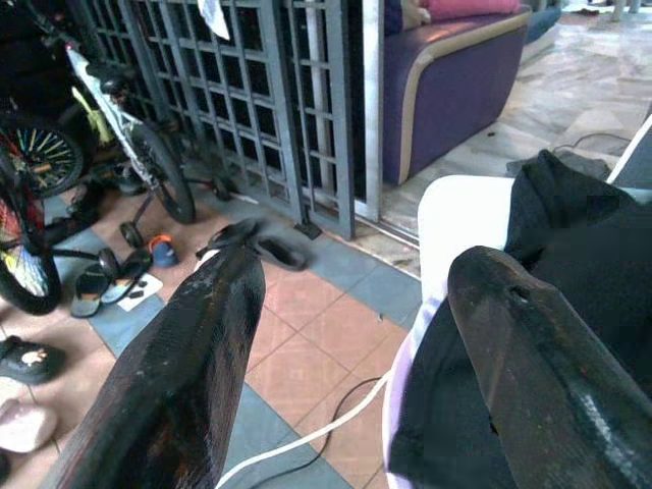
Q: Point (x=225, y=143) vs point (x=530, y=314), which is nearer the lens?
A: Point (x=530, y=314)
Q: camera to point (x=65, y=339) distance pls
A: 1.09 meters
Q: What's the range from the camera to point (x=45, y=443)?
A: 0.90 meters
Q: does the camera sit more than 0.7 meters from point (x=375, y=200)
A: Yep
Q: camera to point (x=66, y=279) distance pls
A: 1.26 meters
Q: Judge whether point (x=404, y=163) lies more than 2 meters away from the camera.
A: Nope
